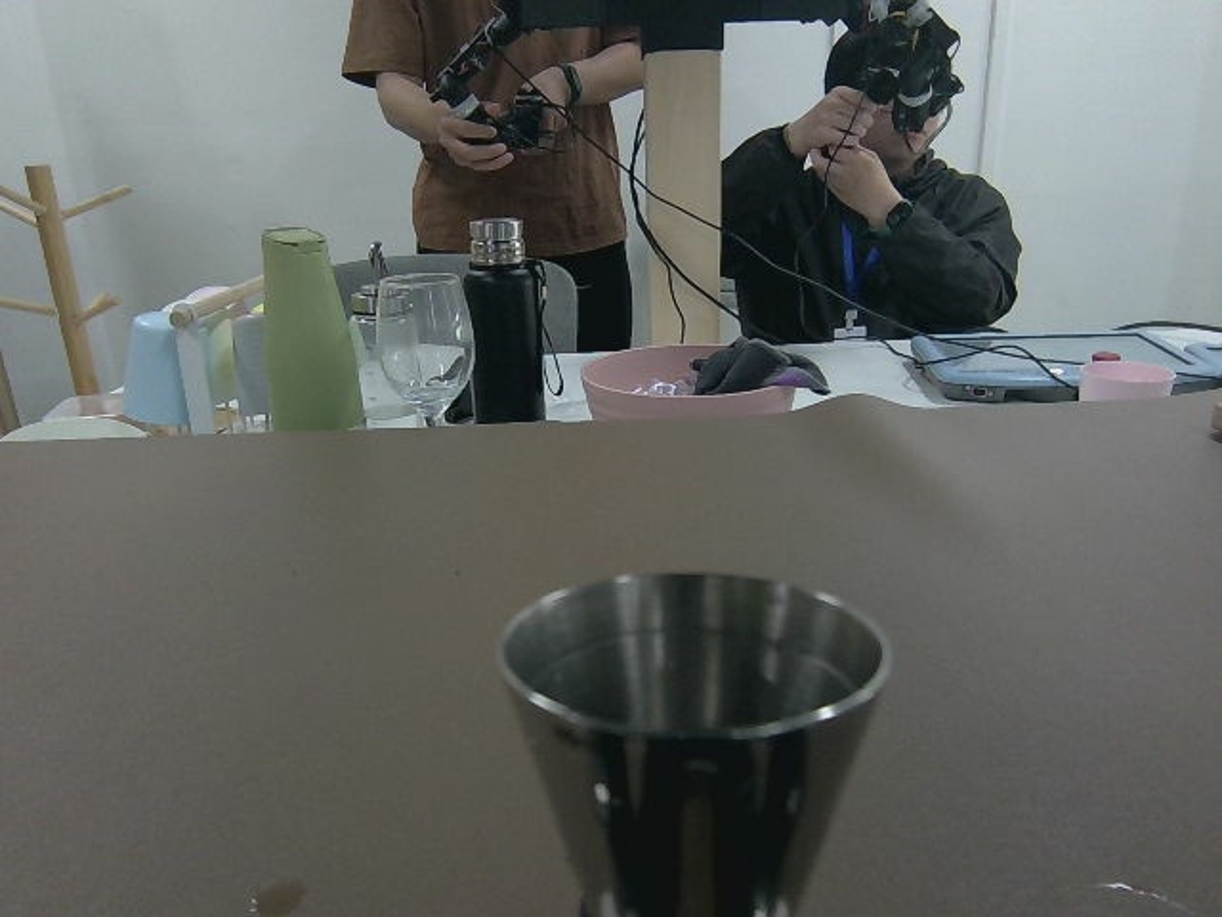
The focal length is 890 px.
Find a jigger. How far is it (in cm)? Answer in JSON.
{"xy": [694, 705], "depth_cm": 19.8}
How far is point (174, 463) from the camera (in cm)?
57.4
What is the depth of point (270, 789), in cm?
27.6
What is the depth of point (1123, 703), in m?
0.303
